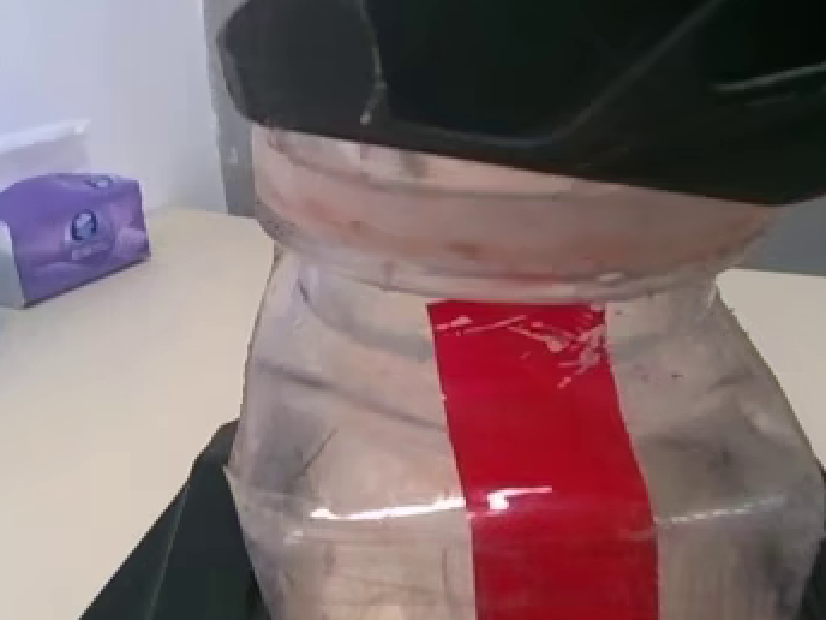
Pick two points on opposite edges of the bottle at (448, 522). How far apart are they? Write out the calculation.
Physical span ≈ 3.9 cm
Edges: (243, 522), (822, 522)
Span in the image = 822 - 243 = 579 px
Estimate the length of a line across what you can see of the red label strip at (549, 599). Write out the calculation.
Physical span ≈ 1.1 cm
Edges: (479, 607), (656, 589)
Span in the image = √((656 - 479)² + (607 - 589)²) = 178 px
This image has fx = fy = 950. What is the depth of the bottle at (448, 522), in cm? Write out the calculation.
Depth = focal length × physical span / span in the image = 950 × 3.9 / 579 = 6.4 cm
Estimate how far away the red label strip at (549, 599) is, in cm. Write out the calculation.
Depth = focal length × physical span / span in the image = 950 × 1.1 / 178 = 5.9 cm
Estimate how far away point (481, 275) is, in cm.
6.0
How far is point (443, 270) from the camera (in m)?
0.06
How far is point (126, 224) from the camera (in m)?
0.68
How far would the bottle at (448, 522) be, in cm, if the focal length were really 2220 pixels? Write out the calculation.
Depth = focal length × physical span / span in the image = 2220 × 3.9 / 579 = 15.0 cm
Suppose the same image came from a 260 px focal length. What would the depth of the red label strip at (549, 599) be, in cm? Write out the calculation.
Depth = focal length × physical span / span in the image = 260 × 1.1 / 178 = 1.6 cm
